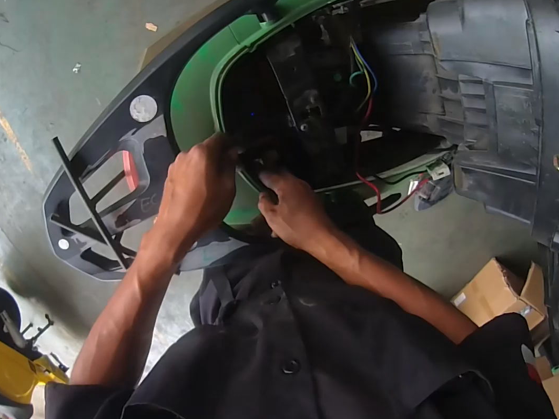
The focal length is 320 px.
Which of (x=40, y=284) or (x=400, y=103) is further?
(x=40, y=284)

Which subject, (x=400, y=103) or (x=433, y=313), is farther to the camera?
(x=400, y=103)

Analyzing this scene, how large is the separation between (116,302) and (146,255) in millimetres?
60

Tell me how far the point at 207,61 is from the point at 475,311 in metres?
2.116

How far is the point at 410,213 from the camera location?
5.195 ft

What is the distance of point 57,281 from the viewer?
5.628 ft

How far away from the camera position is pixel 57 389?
0.235m

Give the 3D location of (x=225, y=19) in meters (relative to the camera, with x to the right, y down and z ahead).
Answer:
(-0.057, -0.226, 0.332)

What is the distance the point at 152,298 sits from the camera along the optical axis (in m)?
0.291

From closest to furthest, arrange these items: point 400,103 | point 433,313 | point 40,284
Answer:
point 433,313, point 400,103, point 40,284

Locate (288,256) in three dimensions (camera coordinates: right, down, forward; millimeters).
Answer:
(12, 58, 403)

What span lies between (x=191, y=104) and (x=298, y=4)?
0.678 feet

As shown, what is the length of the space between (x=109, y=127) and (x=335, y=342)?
12.86 inches

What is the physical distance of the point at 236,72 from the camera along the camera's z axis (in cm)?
42.6

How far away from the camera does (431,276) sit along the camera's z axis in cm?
176.1

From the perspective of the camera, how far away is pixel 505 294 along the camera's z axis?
144.4 cm

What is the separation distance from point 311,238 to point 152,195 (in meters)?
0.202

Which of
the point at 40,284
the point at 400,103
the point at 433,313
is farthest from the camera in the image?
the point at 40,284

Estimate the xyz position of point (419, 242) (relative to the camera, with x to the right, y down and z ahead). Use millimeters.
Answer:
(777, 164, 1669)

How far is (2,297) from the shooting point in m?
1.632

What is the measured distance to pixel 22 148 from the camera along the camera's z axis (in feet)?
3.988

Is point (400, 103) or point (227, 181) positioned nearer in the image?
point (227, 181)

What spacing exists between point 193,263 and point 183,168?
0.169 meters
